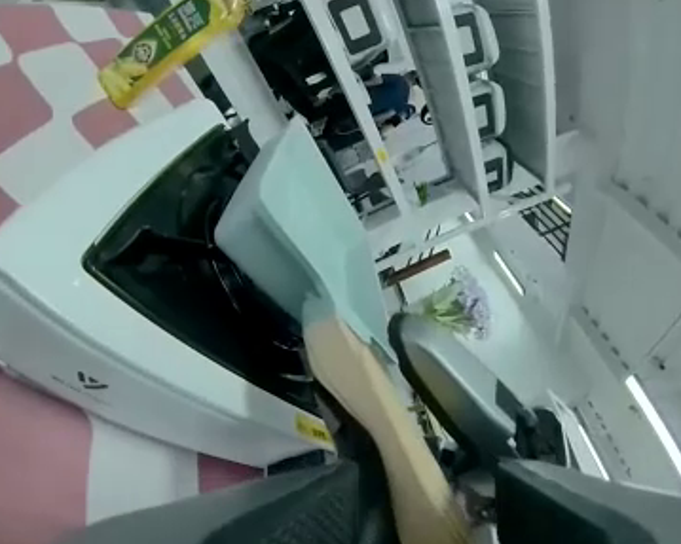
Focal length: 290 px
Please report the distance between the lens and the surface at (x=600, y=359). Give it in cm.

249.8 cm

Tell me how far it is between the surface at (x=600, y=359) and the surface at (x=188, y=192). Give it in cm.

416.9 cm

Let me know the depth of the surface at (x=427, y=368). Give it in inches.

4.2 in

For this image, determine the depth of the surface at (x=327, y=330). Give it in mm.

125 mm

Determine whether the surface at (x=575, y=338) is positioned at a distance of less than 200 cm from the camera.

No

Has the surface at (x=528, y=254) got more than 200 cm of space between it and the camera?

Yes

